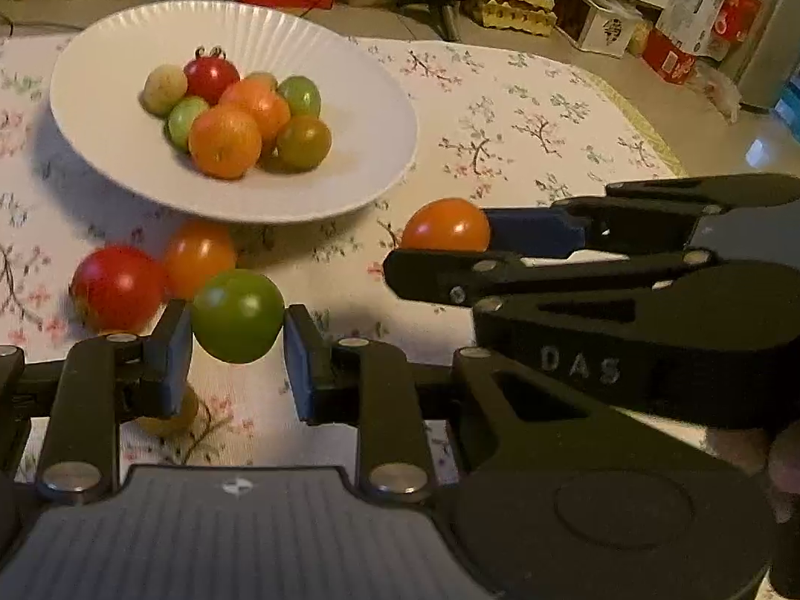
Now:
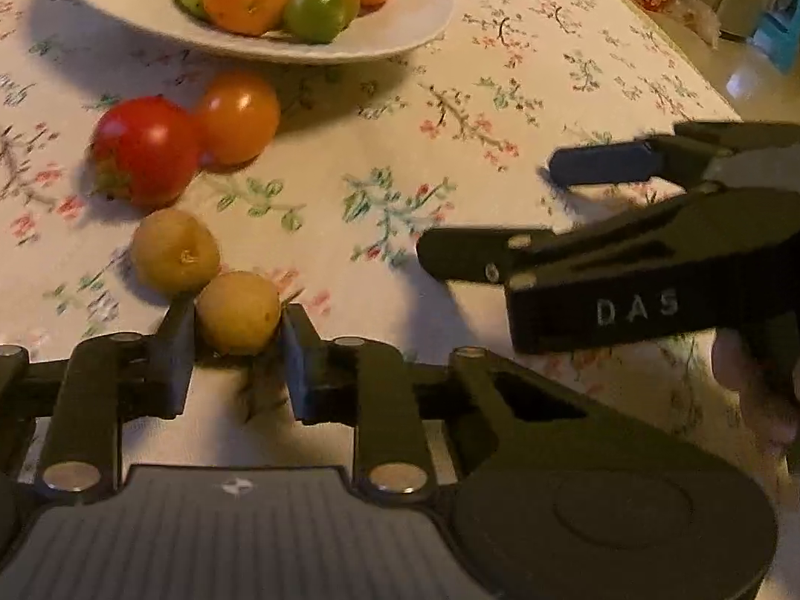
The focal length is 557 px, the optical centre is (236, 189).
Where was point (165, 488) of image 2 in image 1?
on the gripper
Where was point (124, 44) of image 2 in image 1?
hidden
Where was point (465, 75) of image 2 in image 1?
hidden
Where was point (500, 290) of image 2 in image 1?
hidden
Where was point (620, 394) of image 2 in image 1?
hidden
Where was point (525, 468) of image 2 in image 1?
on the gripper
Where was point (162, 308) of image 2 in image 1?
hidden
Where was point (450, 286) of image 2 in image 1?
hidden
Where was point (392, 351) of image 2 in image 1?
on the gripper
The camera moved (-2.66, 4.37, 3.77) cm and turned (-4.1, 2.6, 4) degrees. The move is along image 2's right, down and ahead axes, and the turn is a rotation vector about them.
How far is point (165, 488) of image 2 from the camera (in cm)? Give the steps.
In image 1: it moves with the camera, so can't triangulate
Depth by eye ≈ 5.9 cm
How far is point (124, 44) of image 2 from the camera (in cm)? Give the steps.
In image 1: hidden, so can't triangulate
Depth by eye ≈ 25.9 cm
